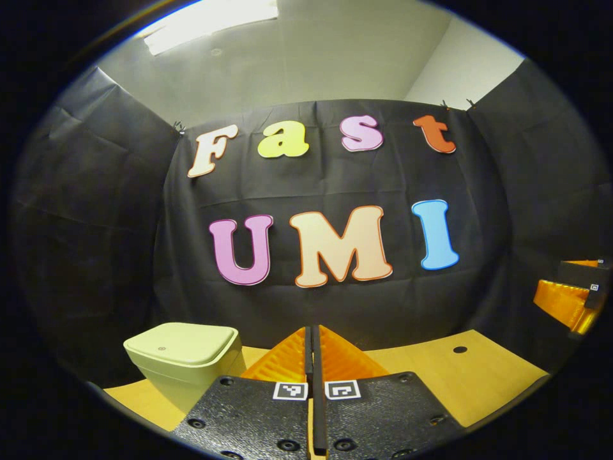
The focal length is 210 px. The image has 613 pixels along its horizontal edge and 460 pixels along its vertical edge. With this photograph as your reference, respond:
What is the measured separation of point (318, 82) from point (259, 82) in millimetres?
600

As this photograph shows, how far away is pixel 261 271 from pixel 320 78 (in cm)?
207.8

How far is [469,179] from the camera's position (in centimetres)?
62.0

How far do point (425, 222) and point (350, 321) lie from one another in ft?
1.611

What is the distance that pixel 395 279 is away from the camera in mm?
649

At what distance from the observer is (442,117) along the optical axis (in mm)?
687

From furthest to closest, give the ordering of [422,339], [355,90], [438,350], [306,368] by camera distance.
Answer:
1. [355,90]
2. [422,339]
3. [438,350]
4. [306,368]

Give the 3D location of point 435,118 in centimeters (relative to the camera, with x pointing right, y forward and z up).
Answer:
(61.2, 69.7, 61.5)

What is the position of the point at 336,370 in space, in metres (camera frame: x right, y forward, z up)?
(0.015, 0.083, -0.084)

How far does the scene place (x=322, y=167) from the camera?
77.4 cm

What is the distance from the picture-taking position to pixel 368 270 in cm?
67.1

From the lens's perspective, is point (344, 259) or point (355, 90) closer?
point (344, 259)

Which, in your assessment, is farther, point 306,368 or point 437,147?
point 437,147

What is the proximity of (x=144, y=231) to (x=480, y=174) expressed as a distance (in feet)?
4.973

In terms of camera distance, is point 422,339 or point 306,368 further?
point 422,339

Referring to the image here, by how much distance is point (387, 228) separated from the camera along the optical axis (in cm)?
68.3

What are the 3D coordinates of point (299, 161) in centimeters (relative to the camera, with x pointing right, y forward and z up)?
(-3.1, 78.8, 31.4)

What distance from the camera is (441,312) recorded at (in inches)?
23.24

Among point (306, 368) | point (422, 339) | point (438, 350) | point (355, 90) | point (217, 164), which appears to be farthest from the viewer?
point (355, 90)

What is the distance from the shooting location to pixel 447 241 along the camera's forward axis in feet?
2.024

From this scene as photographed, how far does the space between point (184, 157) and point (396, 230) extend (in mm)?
1090

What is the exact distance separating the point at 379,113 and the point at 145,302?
146.8 centimetres

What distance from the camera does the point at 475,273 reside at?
0.560m
